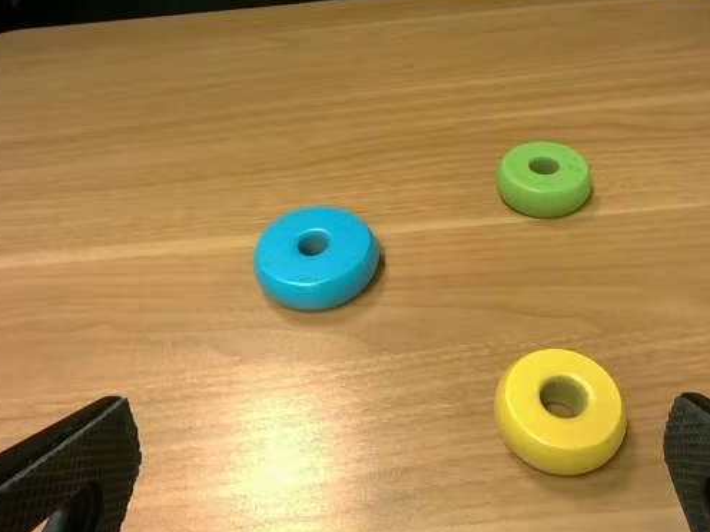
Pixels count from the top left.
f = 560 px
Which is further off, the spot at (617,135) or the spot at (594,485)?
The spot at (617,135).
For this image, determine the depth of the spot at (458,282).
Approx. 0.28 m.
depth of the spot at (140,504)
Approx. 0.22 m.
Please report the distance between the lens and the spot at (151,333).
Approx. 0.28 m.
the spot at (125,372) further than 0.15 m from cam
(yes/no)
Yes.
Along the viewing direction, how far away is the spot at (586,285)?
Approx. 0.27 m.
